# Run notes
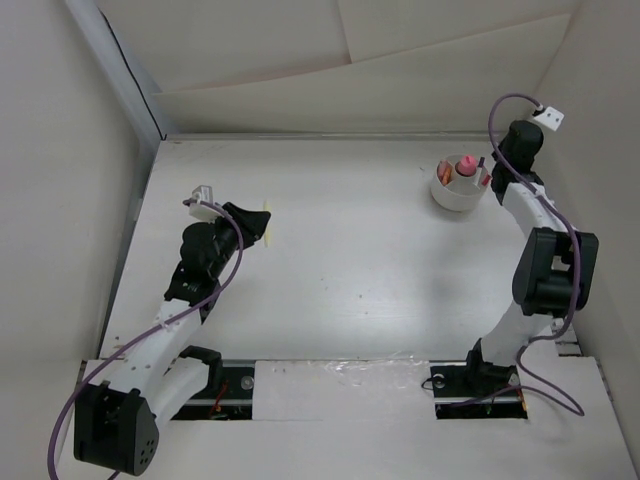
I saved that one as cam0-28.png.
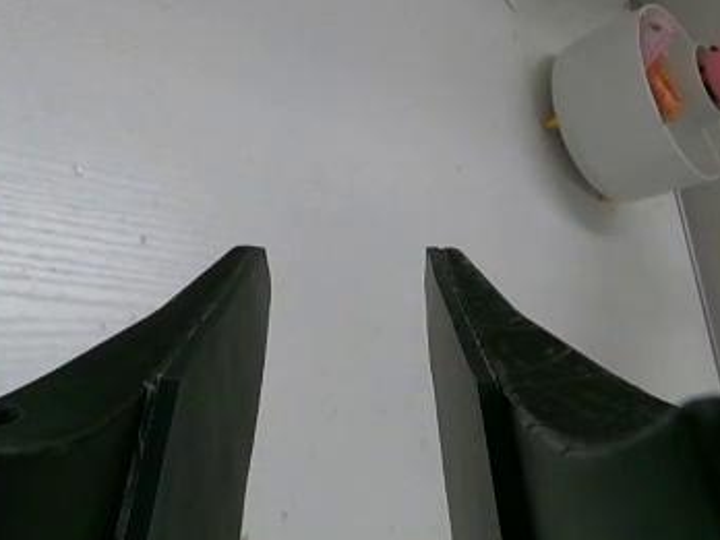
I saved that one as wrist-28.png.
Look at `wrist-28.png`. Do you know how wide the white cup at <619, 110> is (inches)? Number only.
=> 4.3
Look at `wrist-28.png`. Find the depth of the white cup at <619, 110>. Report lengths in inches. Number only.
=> 23.9
